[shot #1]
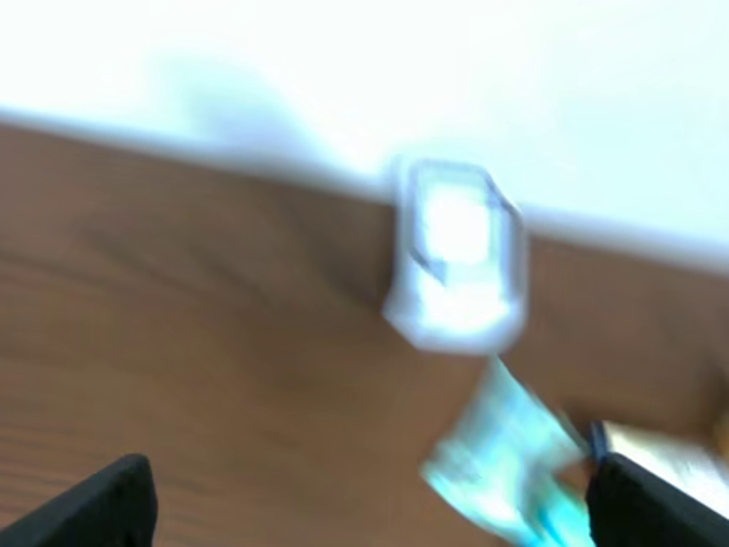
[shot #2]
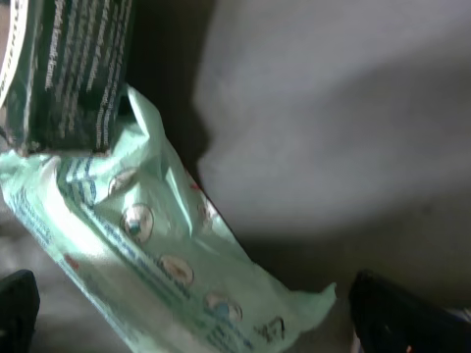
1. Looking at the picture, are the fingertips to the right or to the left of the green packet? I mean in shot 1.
left
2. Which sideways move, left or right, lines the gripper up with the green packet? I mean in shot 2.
left
